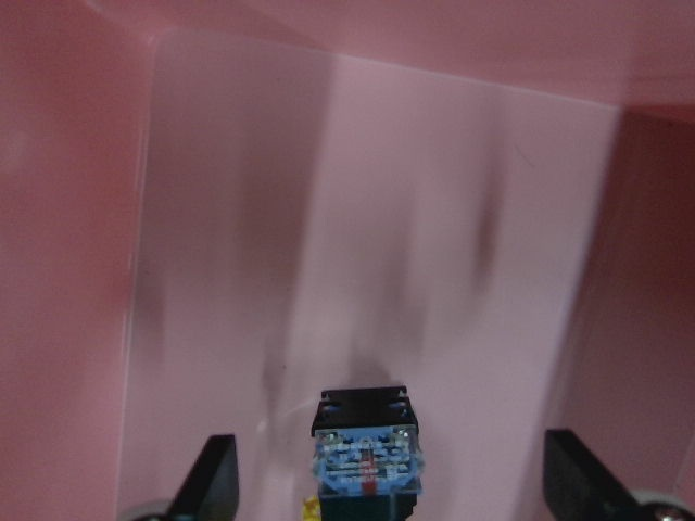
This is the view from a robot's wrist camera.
viewer distance to the surface at (649, 67) (inches):
5.0
the surface at (201, 161) depth estimate (inches):
6.8
camera-nearest of the surface at (93, 308) and the surface at (622, 409):
surface at (93, 308)
the surface at (597, 382) observed depth (inches):
7.4
sensor-to-surface at (109, 299) distance (inches):
6.7
the surface at (432, 76) depth value (inches):
6.6
